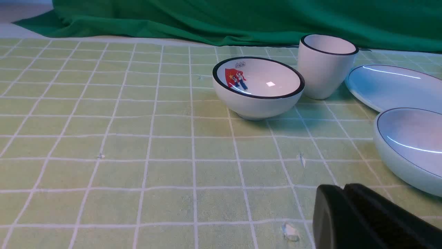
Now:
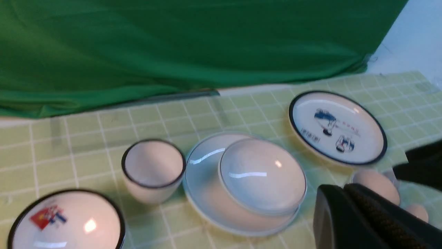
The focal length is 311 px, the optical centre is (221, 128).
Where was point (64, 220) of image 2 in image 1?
[246, 87]
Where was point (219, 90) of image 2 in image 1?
[371, 49]
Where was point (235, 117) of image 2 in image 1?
[391, 65]
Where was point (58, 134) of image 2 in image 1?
[235, 53]
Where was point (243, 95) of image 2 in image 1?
[396, 54]
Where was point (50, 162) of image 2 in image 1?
hidden
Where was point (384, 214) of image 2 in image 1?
on the gripper
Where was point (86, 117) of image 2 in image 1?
[255, 48]
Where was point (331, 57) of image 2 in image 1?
out of view
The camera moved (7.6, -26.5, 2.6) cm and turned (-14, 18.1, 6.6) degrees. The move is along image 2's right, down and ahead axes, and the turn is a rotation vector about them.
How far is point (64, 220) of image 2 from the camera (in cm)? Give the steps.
In image 1: (246, 87)
Lens distortion: small
Without the rotation = (246, 87) rotated by (14, -18.1, -6.6) degrees = (134, 6)
Shift in y = 6 - 220 = -214 px
Pixels from centre = 6 - 128 = -122 px
Depth = (focal length · move down - pixels from centre · move ahead) / shift = (311 · (-26.5) - (-122) · 2.6) / (-214) = (-8241.5 - (-317.2)) / (-214) = -7924.3 / (-214) = 37.0 cm
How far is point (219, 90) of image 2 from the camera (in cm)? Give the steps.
In image 1: (371, 49)
Lens distortion: small
Without the rotation = (371, 49) rotated by (14, -18.1, -6.6) degrees = (257, -39)
Shift in y = -39 - 90 = -129 px
Pixels from centre = -39 - 128 = -167 px
Depth = (focal length · move down - pixels from centre · move ahead) / shift = (311 · (-26.5) - (-167) · 2.6) / (-129) = (-8241.5 - (-434.2)) / (-129) = -7807.3 / (-129) = 60.5 cm
